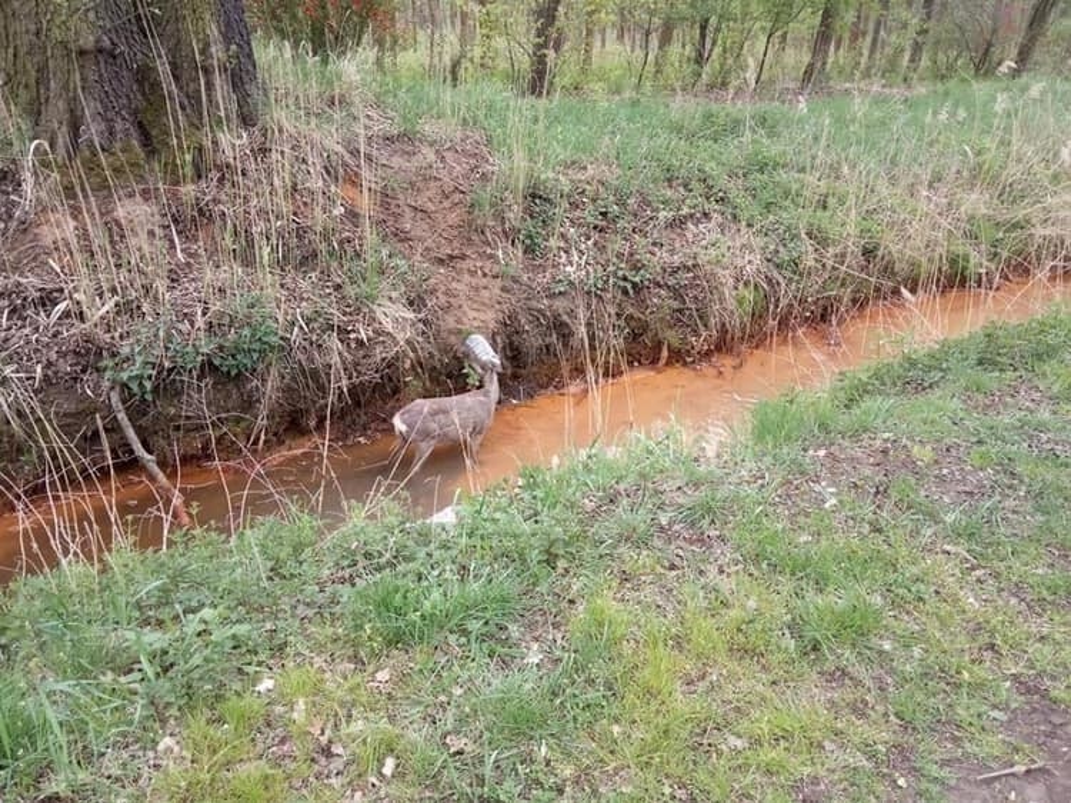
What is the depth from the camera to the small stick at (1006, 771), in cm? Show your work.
Edge pixels: (974, 777), (1047, 766)
True span parallel to the image plane ≈ 20.4 cm
Span in pixels = √((1047 − 974)² + (777 − 766)²) = 74 px
Focal length ≈ 760 px
Distance = focal length × true span / span in pixels = 760 × 20.4 / 74 = 209.5 cm
